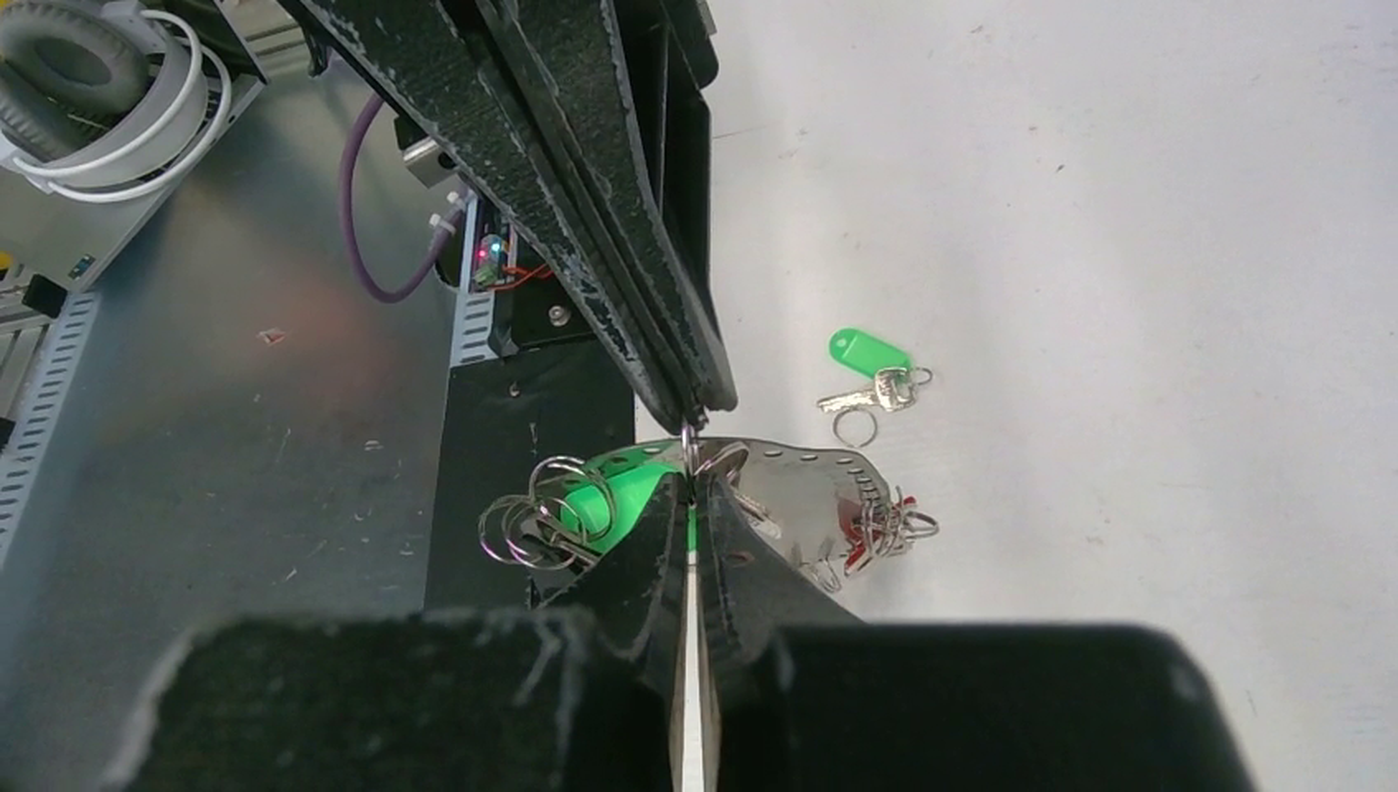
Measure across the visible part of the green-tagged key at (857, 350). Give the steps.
Physical span ≈ 3.9 cm
Edges: (831, 338), (894, 367)
Span in the image = sqrt((894 - 831)^2 + (367 - 338)^2) = 69 px
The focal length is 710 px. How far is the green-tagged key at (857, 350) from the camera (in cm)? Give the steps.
Distance = focal length * physical span / span in the image = 710 * 3.9 / 69 = 40.1 cm
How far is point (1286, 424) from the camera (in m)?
0.339
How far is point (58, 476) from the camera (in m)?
0.512
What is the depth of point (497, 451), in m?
0.432
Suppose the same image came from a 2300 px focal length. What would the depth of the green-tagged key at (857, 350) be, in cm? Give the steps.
Distance = focal length * physical span / span in the image = 2300 * 3.9 / 69 = 130.0 cm
